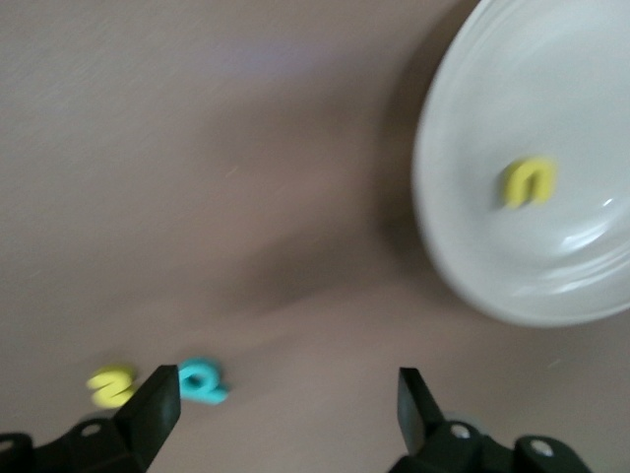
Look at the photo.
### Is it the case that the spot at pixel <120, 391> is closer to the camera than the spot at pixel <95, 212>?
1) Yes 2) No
2) No

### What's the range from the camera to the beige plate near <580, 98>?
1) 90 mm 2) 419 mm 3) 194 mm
3) 194 mm

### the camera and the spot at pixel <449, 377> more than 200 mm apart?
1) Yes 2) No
1) Yes

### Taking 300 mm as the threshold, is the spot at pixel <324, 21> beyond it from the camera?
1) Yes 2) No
2) No

